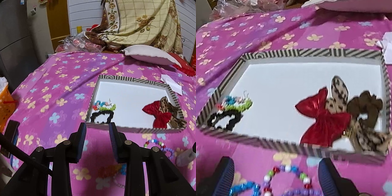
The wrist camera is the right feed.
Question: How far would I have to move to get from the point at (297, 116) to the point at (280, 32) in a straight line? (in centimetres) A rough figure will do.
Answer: 33 centimetres

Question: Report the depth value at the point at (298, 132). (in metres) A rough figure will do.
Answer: 0.30 metres

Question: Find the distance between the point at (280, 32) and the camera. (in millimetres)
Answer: 554 millimetres

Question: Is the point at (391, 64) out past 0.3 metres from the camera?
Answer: yes

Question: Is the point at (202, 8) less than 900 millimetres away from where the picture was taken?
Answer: no

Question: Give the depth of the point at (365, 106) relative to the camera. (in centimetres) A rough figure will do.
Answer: 27 centimetres

